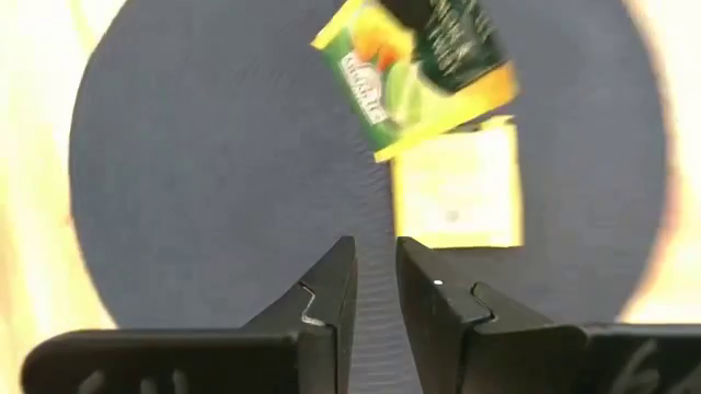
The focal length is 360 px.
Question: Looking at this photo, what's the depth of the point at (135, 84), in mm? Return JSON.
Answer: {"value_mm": 242}

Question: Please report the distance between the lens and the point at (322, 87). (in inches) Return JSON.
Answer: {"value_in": 8.9}

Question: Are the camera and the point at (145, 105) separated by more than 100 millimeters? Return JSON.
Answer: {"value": true}

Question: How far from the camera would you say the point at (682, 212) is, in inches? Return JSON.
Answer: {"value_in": 7.5}

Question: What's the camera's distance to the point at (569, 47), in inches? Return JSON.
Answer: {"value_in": 8.3}

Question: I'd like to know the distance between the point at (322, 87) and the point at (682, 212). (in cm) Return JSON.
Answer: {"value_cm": 21.5}

